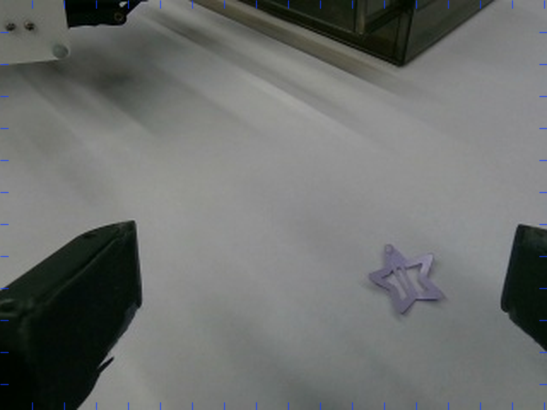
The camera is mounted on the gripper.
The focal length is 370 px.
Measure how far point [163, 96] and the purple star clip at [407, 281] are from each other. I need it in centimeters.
19.1 cm.
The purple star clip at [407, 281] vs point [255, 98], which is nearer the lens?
The purple star clip at [407, 281].
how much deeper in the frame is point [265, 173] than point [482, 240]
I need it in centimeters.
3.9 cm.
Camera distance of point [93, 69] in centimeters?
28.1 cm.
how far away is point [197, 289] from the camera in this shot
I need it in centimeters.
15.9 cm.
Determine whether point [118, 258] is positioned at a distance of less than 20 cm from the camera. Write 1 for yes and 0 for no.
1
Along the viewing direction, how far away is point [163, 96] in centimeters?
24.8 cm.
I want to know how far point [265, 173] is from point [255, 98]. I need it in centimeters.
6.5 cm.
